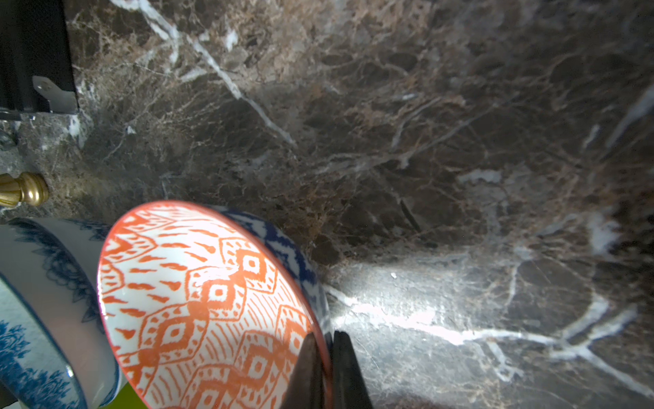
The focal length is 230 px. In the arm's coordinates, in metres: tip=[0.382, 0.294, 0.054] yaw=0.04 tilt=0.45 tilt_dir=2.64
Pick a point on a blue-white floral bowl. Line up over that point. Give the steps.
Blue-white floral bowl: pixel (51, 297)
Going straight down, the gripper lands at: (351, 291)
Error right in the picture ≈ -0.118 m
Error up in the picture ≈ 0.012 m, ignoring height (the point only appears below the landing spot because of the viewpoint)
Picture right, in the arm's axes = (cos(yaw), sin(yaw)) = (cos(0.04), sin(0.04)) = (0.999, 0.040)
Picture up, in the arm's axes = (-sin(yaw), cos(yaw)) = (-0.040, 0.999)
Move = error right · picture right + error up · picture up = -0.118 · (0.999, 0.040) + 0.012 · (-0.040, 0.999) = (-0.118, 0.007) m
Goal = tip + move = (0.382, 0.294) + (-0.118, 0.007) = (0.264, 0.301) m
Length of the move = √((-0.118)² + 0.007²) = 0.118 m
Lined up before the move (within 0.02 m)? 0.118 ≥ 0.02, so no
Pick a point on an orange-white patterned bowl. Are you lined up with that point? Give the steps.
Orange-white patterned bowl: pixel (207, 316)
Going straight down, the gripper lands at: (351, 291)
Error right in the picture ≈ -0.083 m
Error up in the picture ≈ -0.022 m
Picture right, in the arm's axes = (cos(yaw), sin(yaw)) = (cos(0.04), sin(0.04)) = (0.999, 0.040)
Picture up, in the arm's axes = (-sin(yaw), cos(yaw)) = (-0.040, 0.999)
Move = error right · picture right + error up · picture up = -0.083 · (0.999, 0.040) + (-0.022) · (-0.040, 0.999) = (-0.082, -0.025) m
Goal = tip + move = (0.382, 0.294) + (-0.082, -0.025) = (0.300, 0.269) m
Length of the move = √((-0.082)² + (-0.025)²) = 0.086 m
Lined up (within 0.02 m)? 0.086 ≥ 0.02, so no
